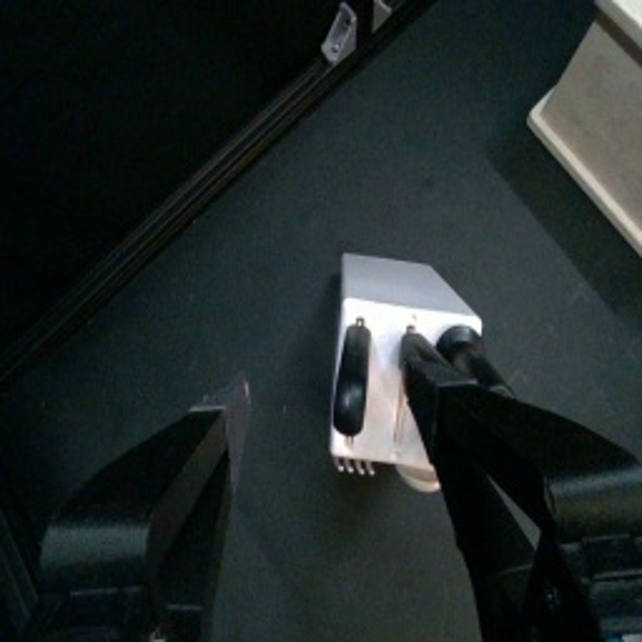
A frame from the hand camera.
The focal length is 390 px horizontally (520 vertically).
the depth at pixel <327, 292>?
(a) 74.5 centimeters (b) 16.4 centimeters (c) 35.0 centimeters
c
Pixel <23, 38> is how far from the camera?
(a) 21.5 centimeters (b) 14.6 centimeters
a
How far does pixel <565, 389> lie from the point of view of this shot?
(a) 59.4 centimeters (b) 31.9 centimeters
b
